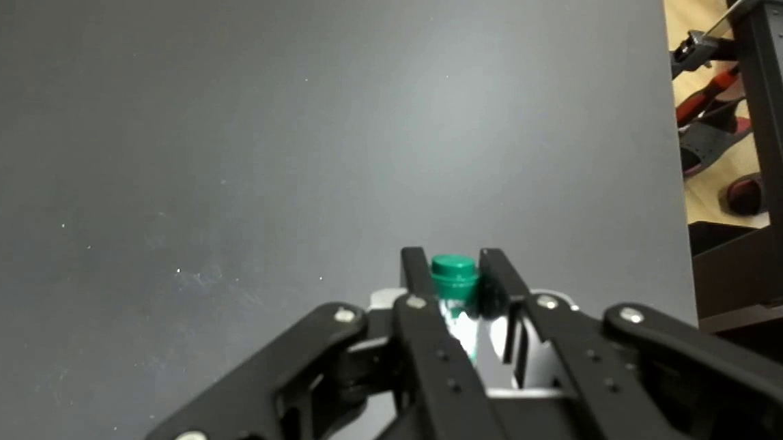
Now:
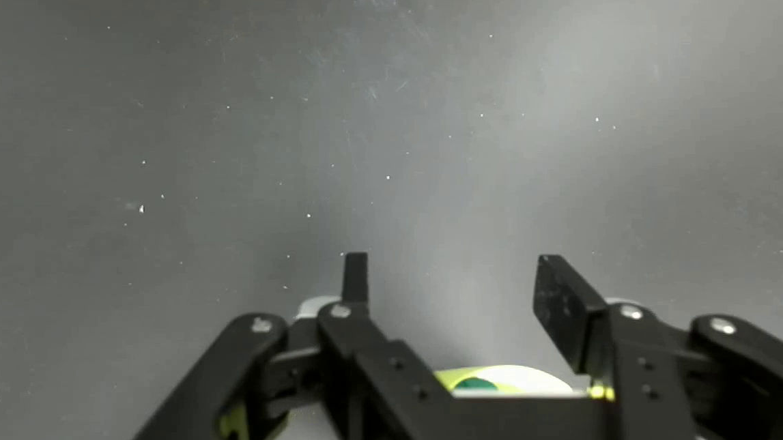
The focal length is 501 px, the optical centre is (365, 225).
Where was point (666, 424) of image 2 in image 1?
on the gripper
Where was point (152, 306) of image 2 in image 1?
out of view
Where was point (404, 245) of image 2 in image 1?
out of view
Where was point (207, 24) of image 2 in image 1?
[32, 369]
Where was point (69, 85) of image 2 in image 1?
out of view
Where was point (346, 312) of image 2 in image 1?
on the gripper
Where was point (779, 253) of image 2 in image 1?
hidden
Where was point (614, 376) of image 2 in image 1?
on the gripper
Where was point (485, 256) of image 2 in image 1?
out of view
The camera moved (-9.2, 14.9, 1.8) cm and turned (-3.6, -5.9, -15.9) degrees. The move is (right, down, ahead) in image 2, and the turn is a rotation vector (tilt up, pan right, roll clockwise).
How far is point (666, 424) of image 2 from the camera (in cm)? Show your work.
In image 1: it moves with the camera, so can't triangulate
Depth ≈ 7.9 cm
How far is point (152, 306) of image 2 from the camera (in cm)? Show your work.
In image 1: out of view, so can't triangulate
Depth ≈ 27.9 cm
